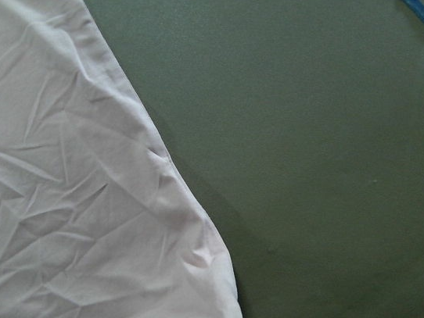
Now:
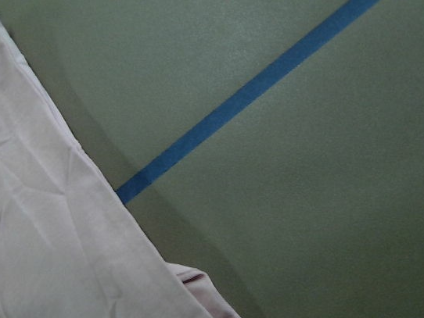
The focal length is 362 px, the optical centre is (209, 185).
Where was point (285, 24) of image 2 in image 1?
out of view
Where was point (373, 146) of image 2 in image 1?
out of view
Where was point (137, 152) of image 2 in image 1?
out of view
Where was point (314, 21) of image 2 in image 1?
out of view
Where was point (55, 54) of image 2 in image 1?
out of view
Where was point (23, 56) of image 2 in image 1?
out of view
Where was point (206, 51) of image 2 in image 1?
out of view
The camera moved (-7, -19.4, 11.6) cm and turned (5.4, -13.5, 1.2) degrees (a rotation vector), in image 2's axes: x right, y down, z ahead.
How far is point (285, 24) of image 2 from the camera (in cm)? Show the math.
Same point in image 1: out of view, so can't triangulate
Estimated depth: about 18.5 cm
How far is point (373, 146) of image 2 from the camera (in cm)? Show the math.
Same point in image 1: out of view, so can't triangulate
Estimated depth: about 16.2 cm
